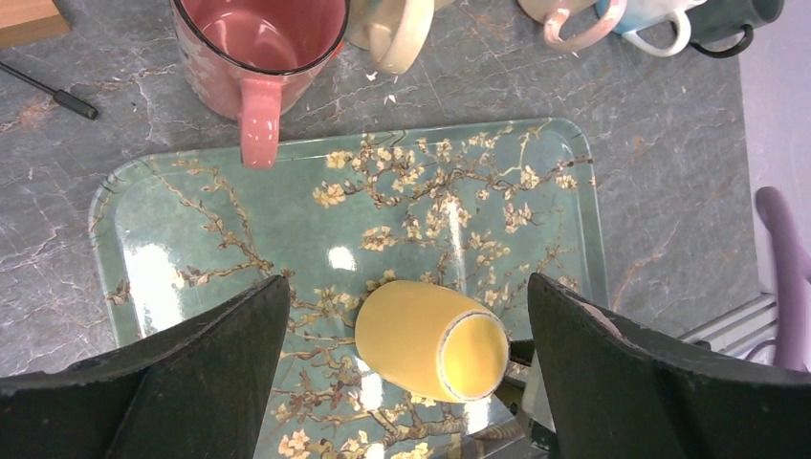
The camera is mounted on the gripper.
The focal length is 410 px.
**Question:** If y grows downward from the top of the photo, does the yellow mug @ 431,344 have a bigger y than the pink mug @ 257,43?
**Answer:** yes

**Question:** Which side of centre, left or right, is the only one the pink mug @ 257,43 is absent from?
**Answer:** right

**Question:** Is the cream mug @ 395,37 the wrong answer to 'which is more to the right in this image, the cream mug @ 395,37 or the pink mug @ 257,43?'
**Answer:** no

